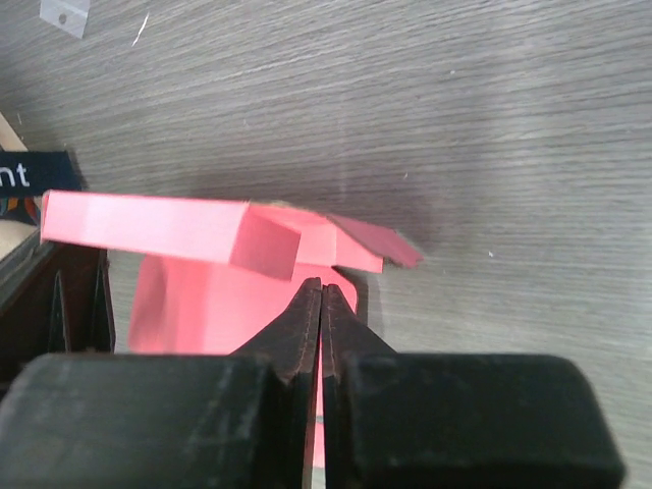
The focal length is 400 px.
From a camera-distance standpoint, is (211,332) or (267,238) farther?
(211,332)

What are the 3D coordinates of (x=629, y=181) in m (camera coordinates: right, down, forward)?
(0.113, -0.023, 0.148)

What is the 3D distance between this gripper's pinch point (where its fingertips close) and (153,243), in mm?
68

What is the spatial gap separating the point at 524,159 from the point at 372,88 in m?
0.078

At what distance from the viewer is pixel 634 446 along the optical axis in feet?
0.522

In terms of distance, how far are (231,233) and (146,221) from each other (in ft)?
0.146

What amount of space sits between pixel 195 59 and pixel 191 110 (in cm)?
3.1

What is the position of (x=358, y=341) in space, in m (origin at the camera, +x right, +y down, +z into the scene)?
(0.007, 0.022, 0.090)

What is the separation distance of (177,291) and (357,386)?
9.83 inches

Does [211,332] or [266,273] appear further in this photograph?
[211,332]

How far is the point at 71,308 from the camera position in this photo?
0.198m

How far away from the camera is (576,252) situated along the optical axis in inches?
6.29

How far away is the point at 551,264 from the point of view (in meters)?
0.165

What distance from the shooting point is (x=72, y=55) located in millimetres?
309

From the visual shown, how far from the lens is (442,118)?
17.9 cm

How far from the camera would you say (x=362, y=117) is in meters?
0.198

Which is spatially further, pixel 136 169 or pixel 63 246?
pixel 136 169

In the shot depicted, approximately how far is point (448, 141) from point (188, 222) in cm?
11.7

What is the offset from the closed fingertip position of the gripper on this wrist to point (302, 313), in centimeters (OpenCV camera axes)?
(-0.4, 0.1, -4.0)

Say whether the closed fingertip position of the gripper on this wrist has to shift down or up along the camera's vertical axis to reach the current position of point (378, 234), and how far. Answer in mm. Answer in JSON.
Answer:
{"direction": "up", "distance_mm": 22}

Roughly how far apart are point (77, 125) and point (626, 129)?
0.360 m

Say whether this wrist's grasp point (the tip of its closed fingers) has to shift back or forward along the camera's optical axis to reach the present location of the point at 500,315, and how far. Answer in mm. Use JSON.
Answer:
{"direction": "forward", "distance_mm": 28}

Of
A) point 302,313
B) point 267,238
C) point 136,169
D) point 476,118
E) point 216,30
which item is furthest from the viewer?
point 136,169

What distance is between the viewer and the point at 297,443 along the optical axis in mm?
63

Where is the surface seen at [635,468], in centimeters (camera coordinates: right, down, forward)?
(12.4, 9.0, 16.0)

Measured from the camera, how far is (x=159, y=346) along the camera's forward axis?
26.3 cm

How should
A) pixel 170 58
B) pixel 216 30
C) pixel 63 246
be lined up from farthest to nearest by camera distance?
pixel 170 58 → pixel 216 30 → pixel 63 246
